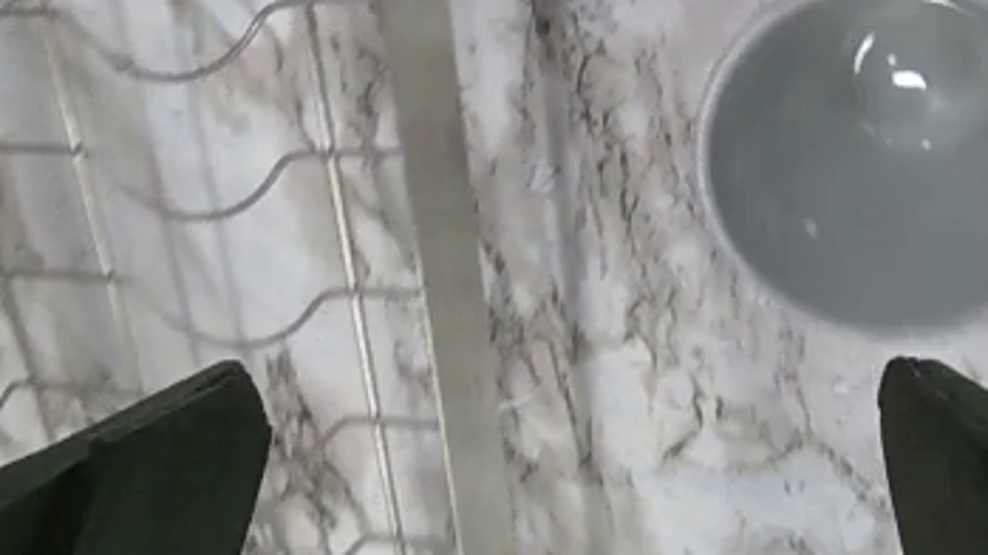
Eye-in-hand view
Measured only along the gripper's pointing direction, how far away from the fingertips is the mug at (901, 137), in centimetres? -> about 6.9 cm
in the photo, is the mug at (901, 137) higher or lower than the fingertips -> higher
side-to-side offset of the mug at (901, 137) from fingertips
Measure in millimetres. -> 61 mm to the right
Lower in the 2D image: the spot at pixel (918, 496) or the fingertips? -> the spot at pixel (918, 496)
